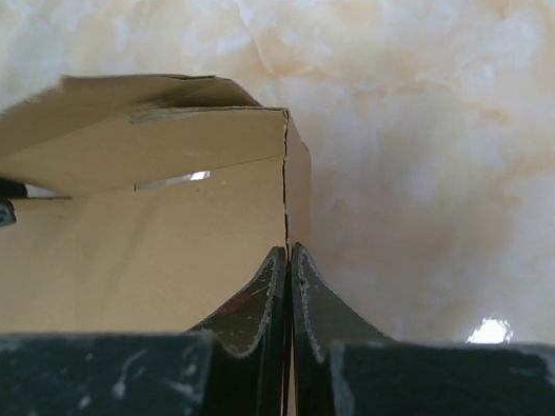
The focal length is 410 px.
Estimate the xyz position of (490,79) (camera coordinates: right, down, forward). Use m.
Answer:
(0.111, -0.067, 0.208)

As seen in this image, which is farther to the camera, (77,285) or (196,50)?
(77,285)

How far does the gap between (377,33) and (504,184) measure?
10.9cm

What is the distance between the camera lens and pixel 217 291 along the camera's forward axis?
0.841ft

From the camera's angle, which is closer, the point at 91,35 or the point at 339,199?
the point at 339,199

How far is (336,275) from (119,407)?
0.21 metres

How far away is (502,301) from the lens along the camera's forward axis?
20.3 centimetres

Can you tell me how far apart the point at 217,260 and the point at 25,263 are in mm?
154

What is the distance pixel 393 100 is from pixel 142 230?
175 millimetres

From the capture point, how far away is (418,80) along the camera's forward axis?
220 mm

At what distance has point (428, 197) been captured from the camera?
0.22 meters

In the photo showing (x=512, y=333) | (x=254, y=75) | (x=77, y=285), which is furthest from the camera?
(x=77, y=285)

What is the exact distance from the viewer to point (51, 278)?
0.983 ft

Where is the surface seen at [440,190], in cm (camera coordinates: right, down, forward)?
(8.7, -1.0, 21.5)

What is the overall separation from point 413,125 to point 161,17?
18.4 cm

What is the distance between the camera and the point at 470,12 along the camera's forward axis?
0.21 meters

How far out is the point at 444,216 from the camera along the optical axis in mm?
213

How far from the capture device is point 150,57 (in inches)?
11.08

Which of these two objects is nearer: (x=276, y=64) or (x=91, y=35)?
(x=276, y=64)

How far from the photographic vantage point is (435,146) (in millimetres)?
216

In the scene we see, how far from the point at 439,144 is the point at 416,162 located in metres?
0.01

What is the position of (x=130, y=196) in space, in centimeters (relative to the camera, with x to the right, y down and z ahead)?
(-9.4, -0.7, 26.8)

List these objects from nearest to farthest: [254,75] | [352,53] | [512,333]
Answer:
[512,333]
[352,53]
[254,75]
